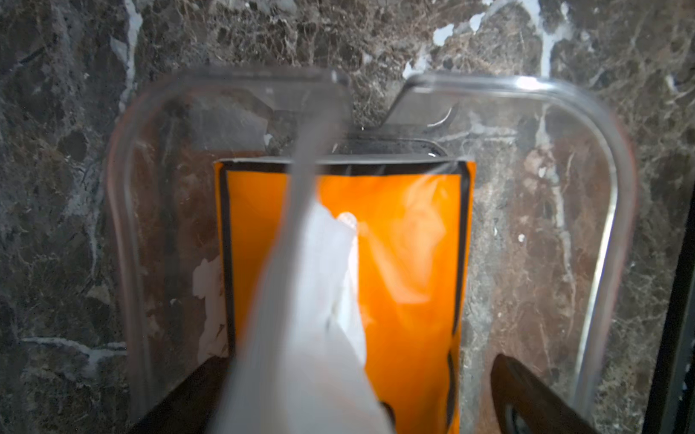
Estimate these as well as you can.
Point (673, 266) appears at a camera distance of 6.7 in.
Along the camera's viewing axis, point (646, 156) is 6.3 in out.
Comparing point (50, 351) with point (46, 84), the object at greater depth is point (50, 351).
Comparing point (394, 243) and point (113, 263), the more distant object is point (113, 263).
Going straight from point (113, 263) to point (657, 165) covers 13.2 in.
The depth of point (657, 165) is 6.3 in.
